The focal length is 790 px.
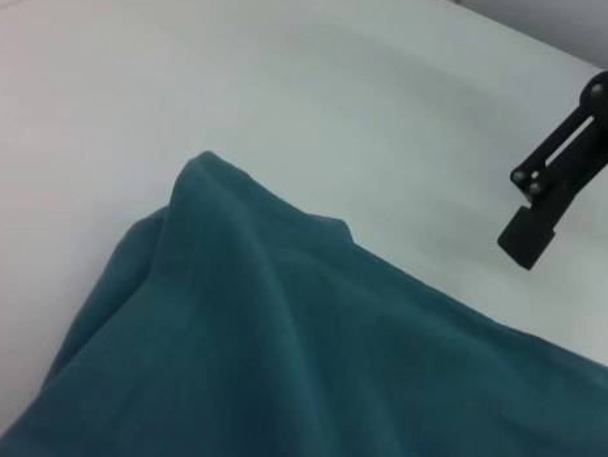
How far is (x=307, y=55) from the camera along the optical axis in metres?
0.561

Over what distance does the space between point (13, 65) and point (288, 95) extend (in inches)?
6.35

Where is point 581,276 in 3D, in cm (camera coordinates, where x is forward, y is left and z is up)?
(42.8, -14.9, -2.6)

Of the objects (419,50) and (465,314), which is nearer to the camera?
(465,314)

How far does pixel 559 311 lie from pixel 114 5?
35.0 cm

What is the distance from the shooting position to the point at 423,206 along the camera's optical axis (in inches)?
17.41

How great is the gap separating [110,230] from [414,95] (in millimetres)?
270

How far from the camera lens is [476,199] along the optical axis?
0.464m

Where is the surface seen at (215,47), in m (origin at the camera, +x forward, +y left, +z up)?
(0.534, 0.058, 0.120)

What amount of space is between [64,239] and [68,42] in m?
0.188

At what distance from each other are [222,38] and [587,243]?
27.3cm

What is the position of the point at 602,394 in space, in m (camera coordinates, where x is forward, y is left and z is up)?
(0.327, -0.123, -0.069)

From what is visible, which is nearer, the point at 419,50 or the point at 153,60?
the point at 153,60

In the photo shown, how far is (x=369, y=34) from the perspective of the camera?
2.027 feet

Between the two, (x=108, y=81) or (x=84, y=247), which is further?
(x=108, y=81)

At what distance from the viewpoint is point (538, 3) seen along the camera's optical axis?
0.734 metres

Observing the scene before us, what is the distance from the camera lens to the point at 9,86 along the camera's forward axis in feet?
1.416

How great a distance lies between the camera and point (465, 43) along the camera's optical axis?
25.71 inches

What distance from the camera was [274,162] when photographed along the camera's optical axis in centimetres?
43.9

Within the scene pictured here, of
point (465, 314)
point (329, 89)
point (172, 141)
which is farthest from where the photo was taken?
point (329, 89)

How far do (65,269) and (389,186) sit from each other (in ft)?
0.636

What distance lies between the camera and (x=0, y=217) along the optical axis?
34.7 cm

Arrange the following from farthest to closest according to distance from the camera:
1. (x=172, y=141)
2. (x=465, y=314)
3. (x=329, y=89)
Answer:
(x=329, y=89), (x=172, y=141), (x=465, y=314)
